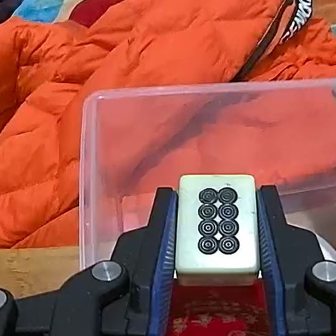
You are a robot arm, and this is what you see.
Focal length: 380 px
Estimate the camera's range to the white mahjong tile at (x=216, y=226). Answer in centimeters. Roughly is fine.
11 centimeters
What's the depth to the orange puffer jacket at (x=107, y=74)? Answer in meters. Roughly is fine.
0.26 meters
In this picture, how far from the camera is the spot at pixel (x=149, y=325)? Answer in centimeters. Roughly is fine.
8 centimeters
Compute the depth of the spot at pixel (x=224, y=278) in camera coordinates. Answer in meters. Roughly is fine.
0.10 meters
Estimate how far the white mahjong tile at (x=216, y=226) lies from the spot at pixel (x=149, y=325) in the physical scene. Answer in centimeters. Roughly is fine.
4 centimeters
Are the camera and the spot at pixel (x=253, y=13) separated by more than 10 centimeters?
yes
